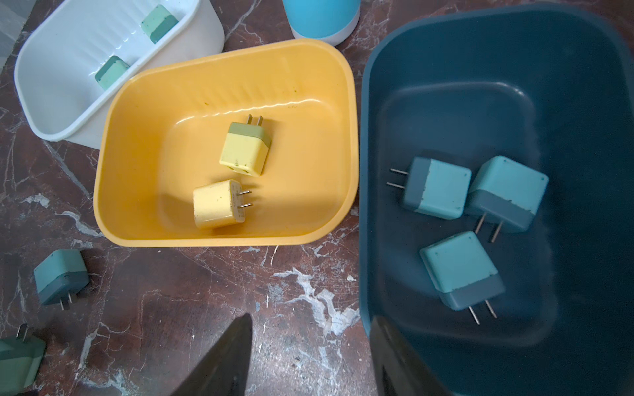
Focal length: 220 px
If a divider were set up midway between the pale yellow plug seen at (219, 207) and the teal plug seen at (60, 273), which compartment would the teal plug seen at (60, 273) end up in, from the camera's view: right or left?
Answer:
left
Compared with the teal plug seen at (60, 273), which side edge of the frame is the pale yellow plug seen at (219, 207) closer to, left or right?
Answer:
right
